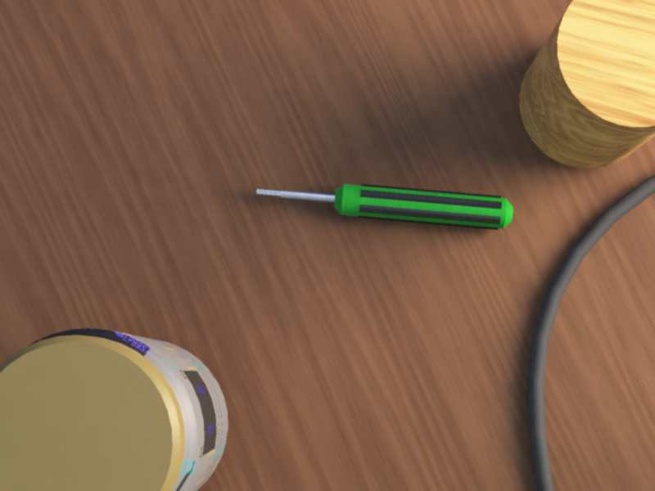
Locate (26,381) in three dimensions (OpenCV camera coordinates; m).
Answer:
(-0.085, 0.039, 0.335)

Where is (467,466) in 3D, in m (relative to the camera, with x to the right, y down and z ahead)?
(0.055, 0.087, 0.466)

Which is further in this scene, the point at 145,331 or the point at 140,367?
the point at 145,331

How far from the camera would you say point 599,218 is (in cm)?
47.2

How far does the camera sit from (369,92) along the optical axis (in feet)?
1.584

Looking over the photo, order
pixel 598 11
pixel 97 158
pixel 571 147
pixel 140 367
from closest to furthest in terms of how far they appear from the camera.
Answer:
pixel 140 367 < pixel 598 11 < pixel 571 147 < pixel 97 158

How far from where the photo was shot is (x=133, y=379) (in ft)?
1.098

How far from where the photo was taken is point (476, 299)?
1.553ft

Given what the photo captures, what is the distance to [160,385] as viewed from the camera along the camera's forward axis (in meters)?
0.336

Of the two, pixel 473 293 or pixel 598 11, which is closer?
pixel 598 11

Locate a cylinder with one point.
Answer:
[594,83]

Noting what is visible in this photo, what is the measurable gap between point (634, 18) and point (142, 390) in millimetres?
209

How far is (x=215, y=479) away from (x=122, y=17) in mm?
192

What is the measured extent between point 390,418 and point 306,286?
62 mm

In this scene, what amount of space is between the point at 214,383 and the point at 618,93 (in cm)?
18.2

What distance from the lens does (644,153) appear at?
0.480 metres

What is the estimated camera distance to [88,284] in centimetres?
47.4

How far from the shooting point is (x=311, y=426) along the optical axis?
0.468 meters
